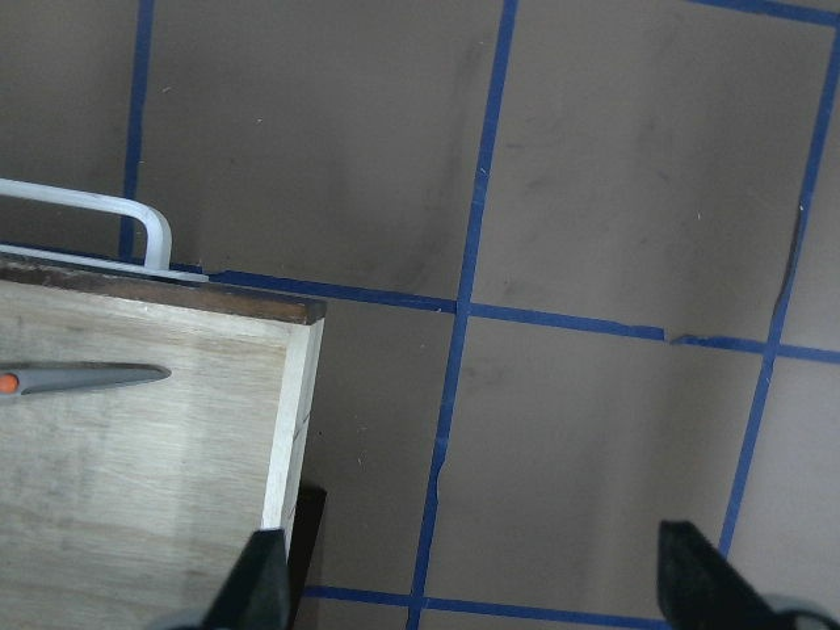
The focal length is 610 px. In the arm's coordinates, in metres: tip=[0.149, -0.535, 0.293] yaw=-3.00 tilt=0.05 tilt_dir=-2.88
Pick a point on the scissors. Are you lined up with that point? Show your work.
Scissors: pixel (21, 379)
Where the gripper would land: (423, 356)
Offset right in the picture ≈ -0.219 m
Offset up in the picture ≈ 0.013 m (as if seen from straight overhead; perspective puts the point's pixel below the landing spot)
Picture right, in the arm's axes = (cos(yaw), sin(yaw)) = (cos(-3.00), sin(-3.00)) = (-0.990, -0.141)
Picture up, in the arm's axes = (-sin(yaw), cos(yaw)) = (0.141, -0.990)
Move = offset right × picture right + offset up × picture up = -0.219 × (-0.990, -0.141) + 0.013 × (0.141, -0.990) = (0.219, 0.018) m
Target = tip + move = (0.149, -0.535) + (0.219, 0.018) = (0.368, -0.517) m
Length of the move = √(0.219² + 0.018²) = 0.220 m
Lined up (within 0.02 m)? 0.220 ≥ 0.02, so no
